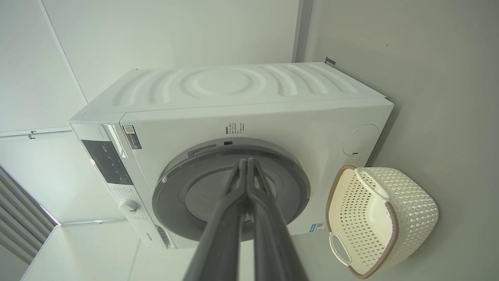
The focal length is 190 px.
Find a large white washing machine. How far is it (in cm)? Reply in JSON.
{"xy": [167, 130], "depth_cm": 39.7}
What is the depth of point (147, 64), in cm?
86.7
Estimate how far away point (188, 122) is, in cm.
38.2
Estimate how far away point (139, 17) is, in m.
0.78
